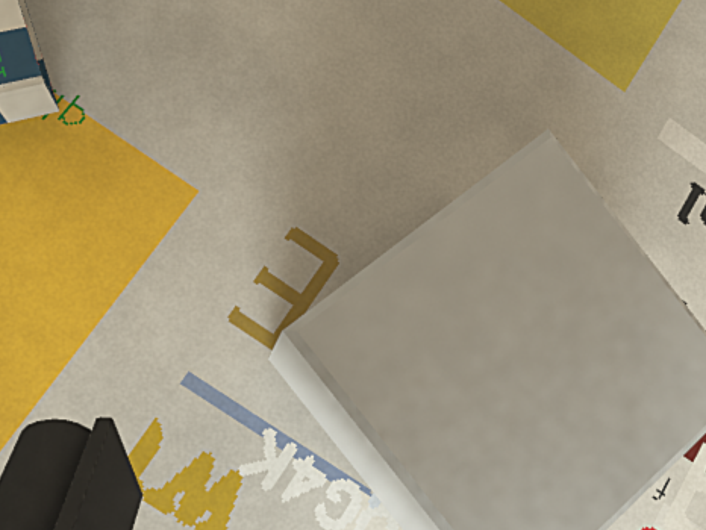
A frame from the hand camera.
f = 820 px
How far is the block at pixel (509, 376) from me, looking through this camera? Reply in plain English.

From the viewpoint of this photo, the block at pixel (509, 376) is 11.3 centimeters away.

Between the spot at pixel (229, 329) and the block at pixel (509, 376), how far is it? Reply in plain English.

From the block at pixel (509, 376) to the spot at pixel (229, 329) it is 6.5 centimeters.

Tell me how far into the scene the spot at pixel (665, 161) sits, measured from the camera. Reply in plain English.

The estimated depth of the spot at pixel (665, 161) from the camera is 17.9 centimeters.

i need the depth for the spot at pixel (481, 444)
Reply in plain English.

The z-distance from the camera to the spot at pixel (481, 444) is 11.1 centimeters.

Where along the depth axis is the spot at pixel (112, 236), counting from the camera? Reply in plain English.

The range from the camera to the spot at pixel (112, 236) is 16.0 centimeters.

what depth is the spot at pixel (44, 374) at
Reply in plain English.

Relative to the camera, the spot at pixel (44, 374) sits at a depth of 15.3 centimeters.

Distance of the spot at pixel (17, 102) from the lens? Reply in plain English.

The spot at pixel (17, 102) sits 15.4 centimeters from the camera.

